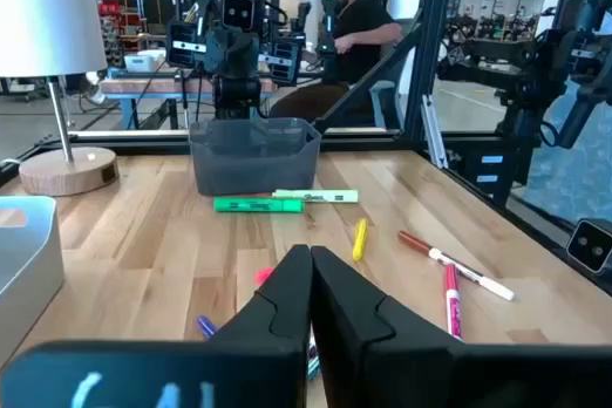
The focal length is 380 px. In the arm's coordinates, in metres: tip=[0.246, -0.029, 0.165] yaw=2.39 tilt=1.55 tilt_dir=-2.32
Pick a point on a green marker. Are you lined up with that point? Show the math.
Green marker: at (226, 203)
Going straight down, the gripper lands: below the image
Error right in the image ≈ -0.085 m
Error up in the image ≈ 0.386 m
Image right, in the arm's axes = (cos(yaw), sin(yaw)) = (cos(2.39), sin(2.39)) = (-0.731, 0.683)
Image up, in the arm's axes = (-sin(yaw), cos(yaw)) = (-0.683, -0.731)
Move = error right × image right + error up × image up = -0.085 × (-0.731, 0.683) + 0.386 × (-0.683, -0.731) = (-0.202, -0.340) m
Target = tip + move = (0.246, -0.029) + (-0.202, -0.340) = (0.044, -0.369) m
Length of the move = √((-0.202)² + (-0.340)²) = 0.395 m
Lined up (within 0.02 m)? 0.395 ≥ 0.02, so no
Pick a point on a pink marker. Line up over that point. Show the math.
Pink marker: at (450, 278)
Going straight down, the gripper lands: below the image
Error right in the image ≈ 0.157 m
Error up in the image ≈ 0.227 m
Image right, in the arm's axes = (cos(yaw), sin(yaw)) = (cos(2.39), sin(2.39)) = (-0.731, 0.683)
Image up, in the arm's axes = (-sin(yaw), cos(yaw)) = (-0.683, -0.731)
Move = error right × image right + error up × image up = 0.157 × (-0.731, 0.683) + 0.227 × (-0.683, -0.731) = (-0.270, -0.059) m
Target = tip + move = (0.246, -0.029) + (-0.270, -0.059) = (-0.024, -0.088) m
Length of the move = √((-0.270)² + (-0.059)²) = 0.276 m
Lined up to begin with (within 0.02 m)? 0.276 ≥ 0.02, so no
